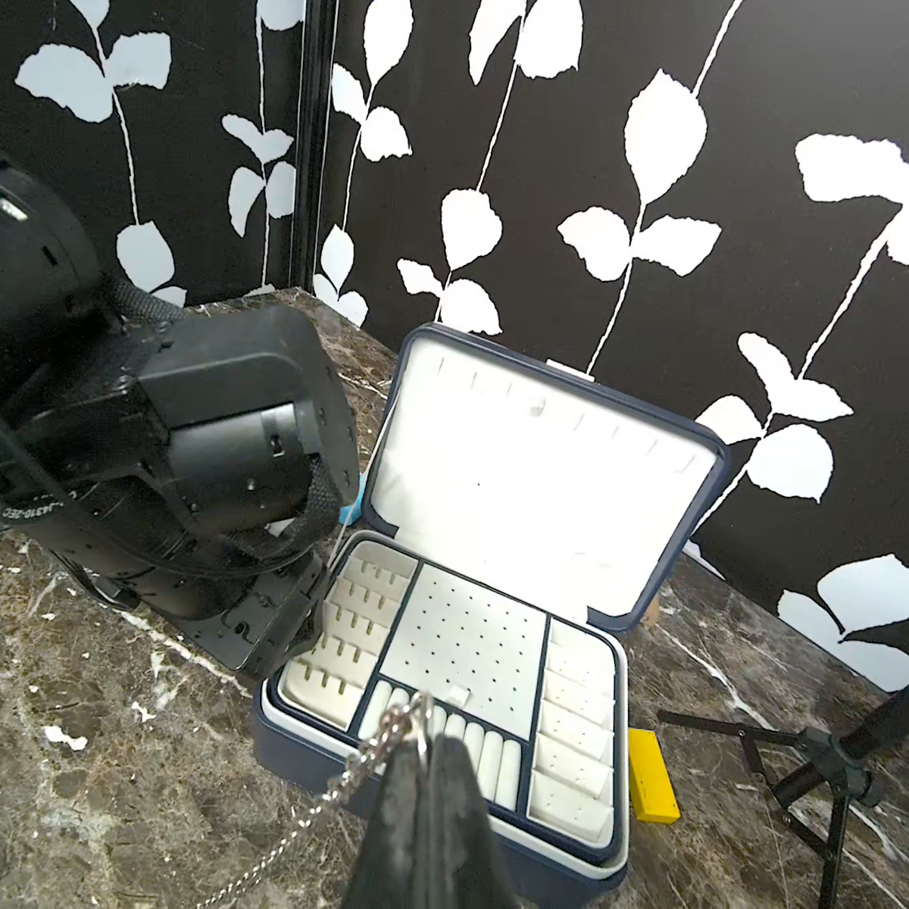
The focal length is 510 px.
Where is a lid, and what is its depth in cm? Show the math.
Pixel: (537, 481)
Edge pixels: (385, 425), (685, 542)
Apparent size = √((685 − 385)² + (542 − 425)²) = 322 px
Physical size ≈ 22.5 cm
Depth = focal length × physical size / apparent size = 510 × 22.5 / 322 = 35.6 cm
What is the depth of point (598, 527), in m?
0.370
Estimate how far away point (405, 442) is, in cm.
38.2
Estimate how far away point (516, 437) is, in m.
0.363
